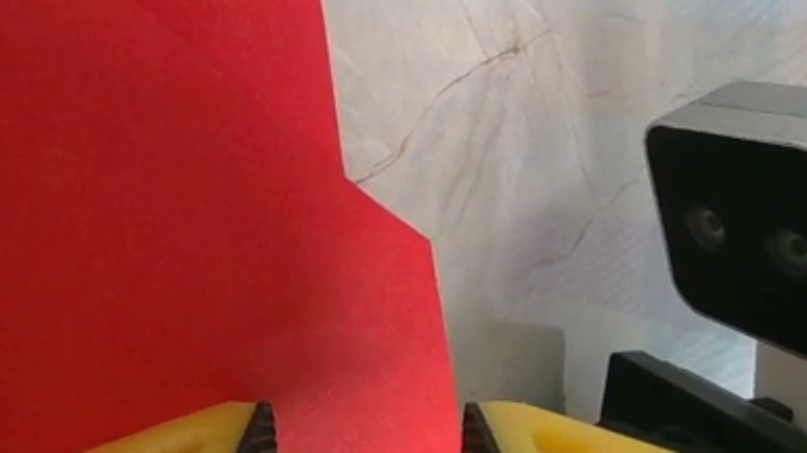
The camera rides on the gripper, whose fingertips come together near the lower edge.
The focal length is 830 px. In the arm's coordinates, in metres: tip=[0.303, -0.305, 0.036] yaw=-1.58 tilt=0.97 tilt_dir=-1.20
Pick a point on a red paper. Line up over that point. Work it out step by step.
Red paper: at (3, 173)
Spot straight below the gripper: (302, 419)
Error right in the picture ≈ -0.033 m
Error up in the picture ≈ 0.036 m
Picture right, in the arm's axes = (cos(yaw), sin(yaw)) = (cos(-1.58), sin(-1.58)) = (-0.009, -1.000)
Picture up, in the arm's axes = (-sin(yaw), cos(yaw)) = (1.000, -0.009)
Move = error right × picture right + error up × picture up = -0.033 × (-0.009, -1.000) + 0.036 × (1.000, -0.009) = (0.036, 0.033) m
Target = tip + move = (0.303, -0.305) + (0.036, 0.033) = (0.339, -0.272) m
Length of the move = √(0.036² + 0.033²) = 0.049 m
Lined up before moving (within 0.02 m)? 0.049 ≥ 0.02, so no
